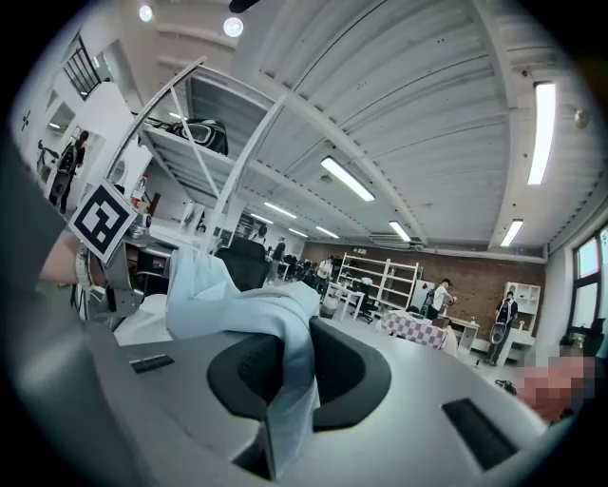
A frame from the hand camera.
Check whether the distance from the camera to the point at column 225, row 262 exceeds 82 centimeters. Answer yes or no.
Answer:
Yes
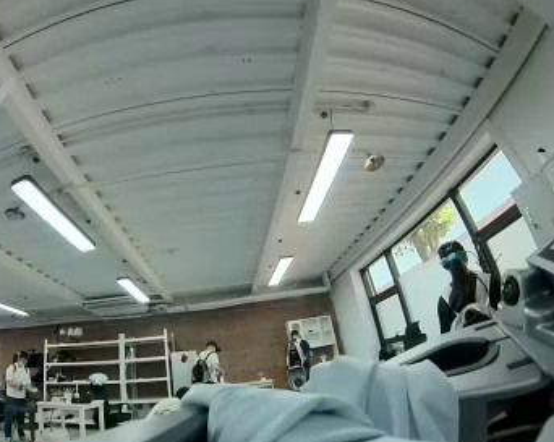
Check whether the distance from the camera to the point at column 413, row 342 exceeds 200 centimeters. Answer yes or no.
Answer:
Yes
